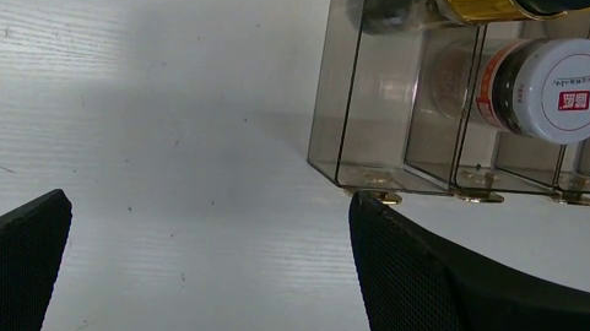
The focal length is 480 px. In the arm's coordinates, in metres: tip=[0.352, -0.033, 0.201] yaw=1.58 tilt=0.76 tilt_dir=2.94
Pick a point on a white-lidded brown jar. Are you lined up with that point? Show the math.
White-lidded brown jar: at (548, 90)
Spot straight below the gripper: (164, 128)
Error right in the picture ≈ 0.210 m
Error up in the picture ≈ 0.031 m
Picture right, in the arm's axes = (cos(yaw), sin(yaw)) = (cos(1.58), sin(1.58)) = (-0.009, 1.000)
Picture up, in the arm's axes = (-sin(yaw), cos(yaw)) = (-1.000, -0.009)
Move = error right * picture right + error up * picture up = 0.210 * (-0.009, 1.000) + 0.031 * (-1.000, -0.009) = (-0.033, 0.210) m
Target = tip + move = (0.352, -0.033) + (-0.033, 0.210) = (0.319, 0.177) m
Distance to move = sqrt((-0.033)^2 + 0.210^2) = 0.213 m
Lined up (within 0.02 m)? 0.213 >= 0.02, so no
